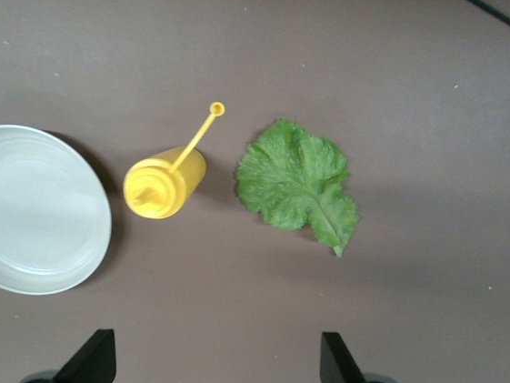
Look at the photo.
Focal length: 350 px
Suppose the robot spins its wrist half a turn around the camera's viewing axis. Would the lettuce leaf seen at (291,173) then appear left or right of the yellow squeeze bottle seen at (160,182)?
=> Left.
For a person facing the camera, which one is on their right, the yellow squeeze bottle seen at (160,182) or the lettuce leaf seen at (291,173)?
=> The yellow squeeze bottle.
